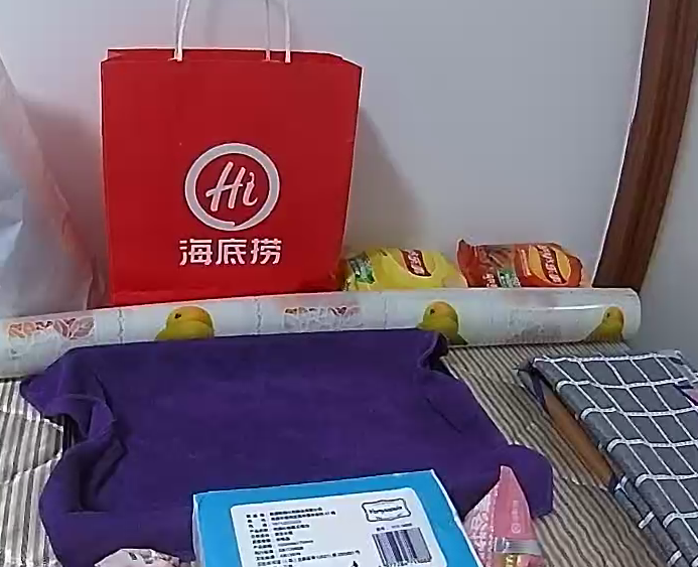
Q: How far does the camera sit from the red paper bag at (231, 167)?
A: 21.4 in
Q: How far does pixel (183, 231) lie from the point of view of this shot?
A: 22.0 in
Q: I want to know how far the purple towel at (271, 419) is from the camera.
A: 19.7 in
Q: the depth at the printed roll at (241, 328)?
A: 21.7 in
Q: I'd like the distance from the camera to the blue box at (336, 555).
A: 12.4 in
